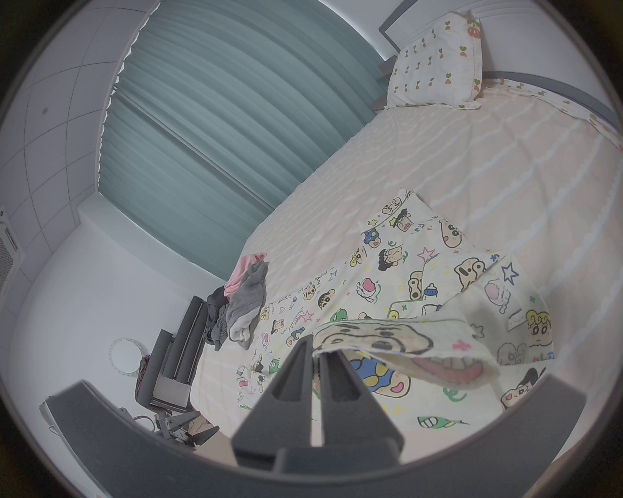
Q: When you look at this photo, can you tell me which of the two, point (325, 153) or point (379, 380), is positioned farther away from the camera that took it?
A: Point (325, 153) is more distant.
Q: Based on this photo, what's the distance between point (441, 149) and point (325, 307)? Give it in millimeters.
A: Close to 480 millimetres.
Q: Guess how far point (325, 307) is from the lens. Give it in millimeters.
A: Looks like 343 millimetres.
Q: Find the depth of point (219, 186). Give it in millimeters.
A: About 1539 millimetres.
